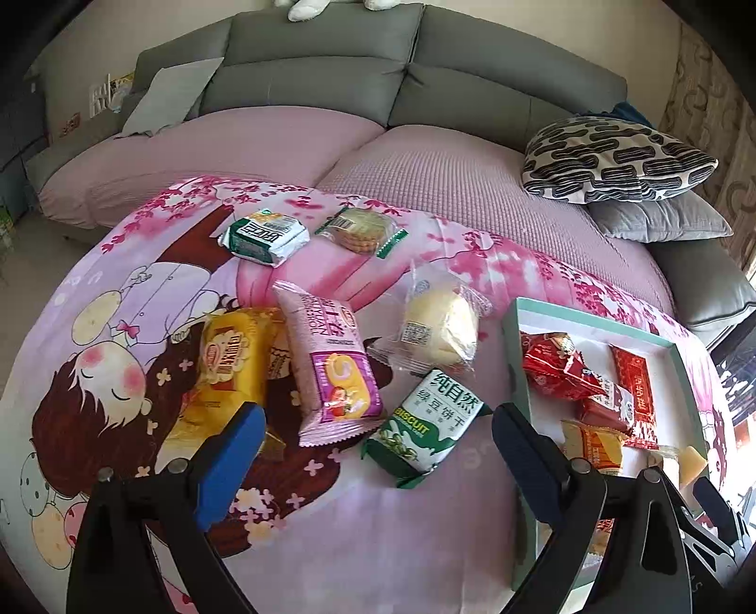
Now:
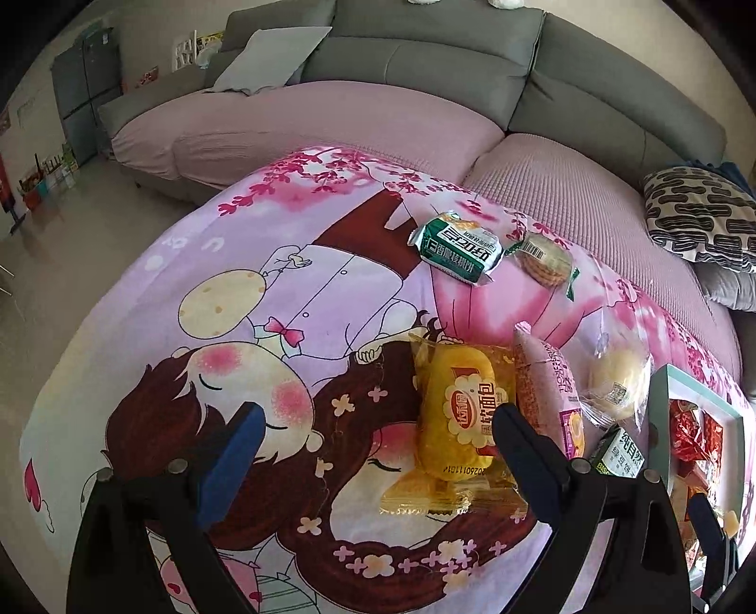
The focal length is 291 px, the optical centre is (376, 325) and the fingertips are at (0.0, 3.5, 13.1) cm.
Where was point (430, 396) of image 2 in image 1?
[201, 355]
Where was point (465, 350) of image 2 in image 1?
[231, 315]
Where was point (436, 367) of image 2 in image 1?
[208, 332]
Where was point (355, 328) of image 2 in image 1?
[172, 317]
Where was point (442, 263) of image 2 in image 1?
[247, 254]
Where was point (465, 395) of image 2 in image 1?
[216, 347]
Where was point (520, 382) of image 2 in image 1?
[280, 333]
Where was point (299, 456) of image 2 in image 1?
[137, 420]
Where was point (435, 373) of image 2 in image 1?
[207, 337]
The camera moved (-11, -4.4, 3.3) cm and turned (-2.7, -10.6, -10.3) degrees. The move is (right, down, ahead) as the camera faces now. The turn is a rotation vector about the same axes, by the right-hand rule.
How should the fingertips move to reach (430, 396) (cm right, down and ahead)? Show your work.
Match in image 1: (201, 355)
Lens distortion: too large to triangulate
Depth ≈ 14.6 cm
Right of the camera ≈ 2.8 cm
Down from the camera ≈ 3.7 cm
Offset = (right, down, depth) − fingertips = (2.8, 3.7, 14.6) − (0.0, 3.5, 13.1) = (2.8, 0.2, 1.5) cm
Between the fingers? maybe
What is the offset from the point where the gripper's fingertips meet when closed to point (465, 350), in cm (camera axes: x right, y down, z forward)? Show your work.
Match in image 1: (231, 315)
Lens distortion: too large to triangulate
Depth ≈ 15.8 cm
Right of the camera ≈ 5.0 cm
Down from the camera ≈ 1.4 cm
Offset = (right, down, depth) − fingertips = (5.0, 1.4, 15.8) − (0.0, 3.5, 13.1) = (5.0, -2.1, 2.7) cm
Between the fingers? no
